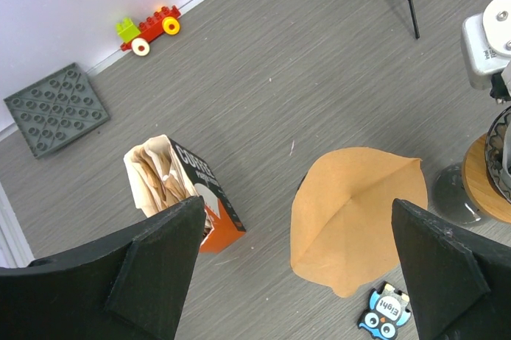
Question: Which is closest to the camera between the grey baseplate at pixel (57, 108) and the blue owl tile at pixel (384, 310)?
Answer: the blue owl tile

